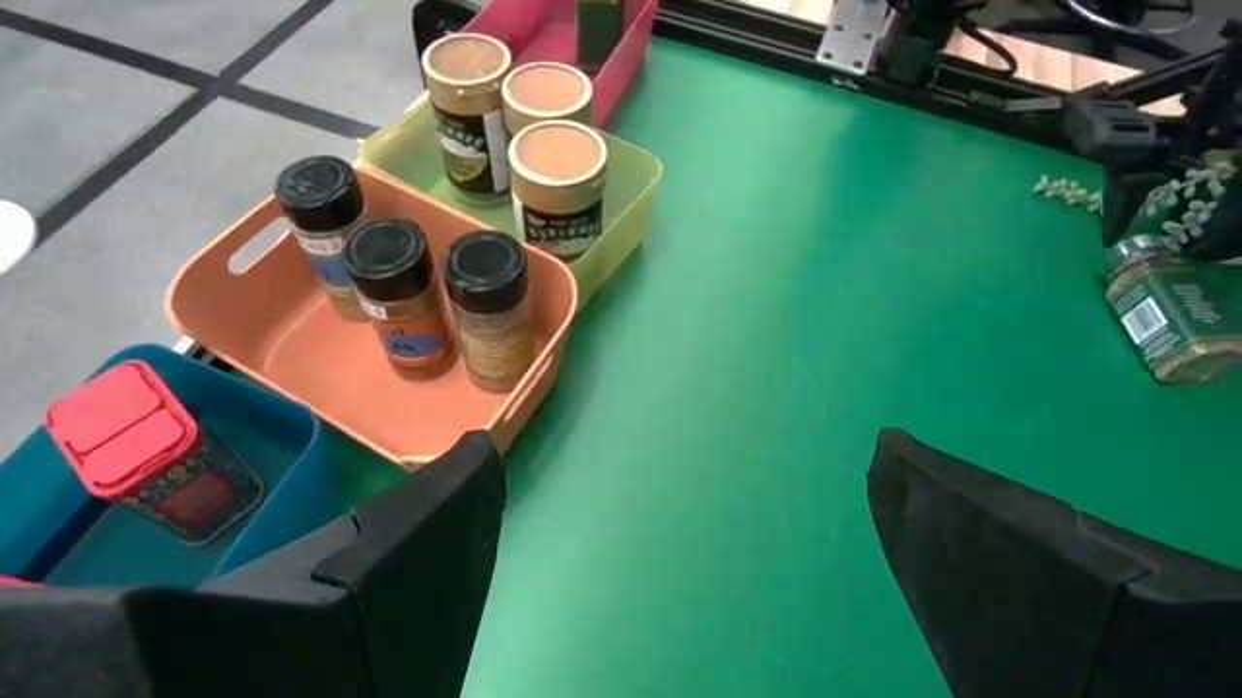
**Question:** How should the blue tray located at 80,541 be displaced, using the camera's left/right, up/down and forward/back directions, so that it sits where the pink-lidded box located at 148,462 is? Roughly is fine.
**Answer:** Right: 8 cm, up: 5 cm, back: 5 cm

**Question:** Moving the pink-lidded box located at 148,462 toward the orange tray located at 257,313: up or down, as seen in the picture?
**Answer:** Up

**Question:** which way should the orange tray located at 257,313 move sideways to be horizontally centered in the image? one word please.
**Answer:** Right

